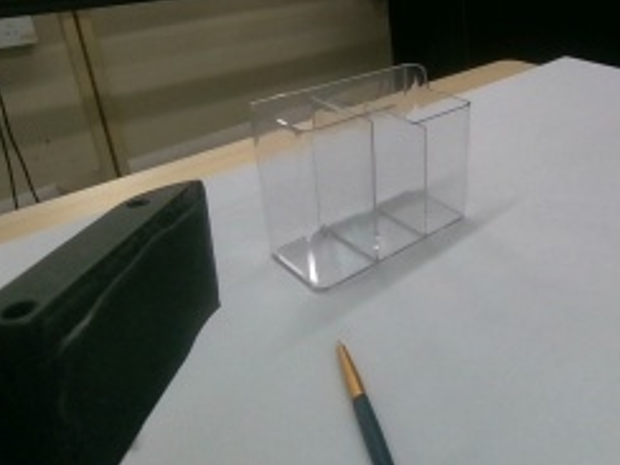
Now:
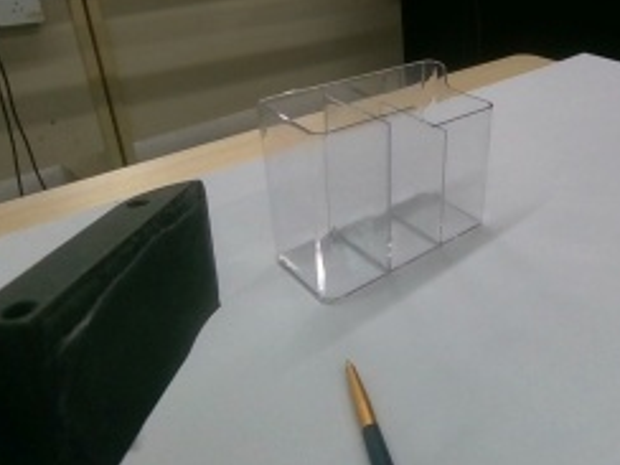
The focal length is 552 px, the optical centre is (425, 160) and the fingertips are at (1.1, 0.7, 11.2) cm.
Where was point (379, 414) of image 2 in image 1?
[369, 387]
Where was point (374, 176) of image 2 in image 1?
[361, 174]
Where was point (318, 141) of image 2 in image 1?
[307, 142]
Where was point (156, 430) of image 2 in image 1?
[156, 427]
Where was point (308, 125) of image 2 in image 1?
[296, 124]
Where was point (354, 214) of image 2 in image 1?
[343, 211]
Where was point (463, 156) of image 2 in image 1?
[444, 152]
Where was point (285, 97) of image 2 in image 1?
[275, 100]
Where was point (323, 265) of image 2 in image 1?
[315, 258]
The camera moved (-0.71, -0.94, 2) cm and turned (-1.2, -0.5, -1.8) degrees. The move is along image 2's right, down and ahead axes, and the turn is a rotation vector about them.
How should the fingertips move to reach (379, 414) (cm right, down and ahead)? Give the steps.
In image 1: (369, 387)
Lens distortion: small
Corrected for the turn = (369, 387) rotated by (1.2, 0.5, 1.8) degrees = (367, 372)
Shift in y = 372 − 414 = -42 px
Pixels from centre = 372 − 160 = 212 px
Depth = (focal length × move down − pixels from centre × move ahead) / shift = (552 × (-0.94) − 212 × 2) / (-42) = (-518.88 − 424) / (-42) = -942.88 / (-42) = 22.4 cm
Right of the camera = (x − centre x) × depth / focal length = (379 − 425) × 22.4 / 552 = -1.9 cm
Down from the camera = (y − centre y) × depth / focal length = (414 − 160) × 22.4 / 552 = 10.3 cm
Offset = (right, down, depth) − fingertips = (-1.9, 10.3, 22.4) − (1.1, 0.7, 11.2) = (-3.0, 9.6, 11.2) cm
Would closing now pinch that exact spot? no
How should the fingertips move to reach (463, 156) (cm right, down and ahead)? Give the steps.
In image 1: (444, 152)
Lens distortion: small
Corrected for the turn = (444, 152) rotated by (1.2, 0.5, 1.8) degrees = (449, 141)
Shift in y = 141 − 156 = -15 px
Pixels from centre = 141 − 160 = -19 px
Depth = (focal length × move down − pixels from centre × move ahead) / shift = (552 × (-0.94) − (-19) × 2) / (-15) = (-518.88 − (-38)) / (-15) = -480.88 / (-15) = 32.1 cm
Right of the camera = (x − centre x) × depth / focal length = (463 − 425) × 32.1 / 552 = 2.2 cm
Down from the camera = (y − centre y) × depth / focal length = (156 − 160) × 32.1 / 552 = -0.2 cm
Offset = (right, down, depth) − fingertips = (2.2, -0.2, 32.1) − (1.1, 0.7, 11.2) = (1.1, -0.9, 20.9) cm
Would closing now pinch that exact spot? no
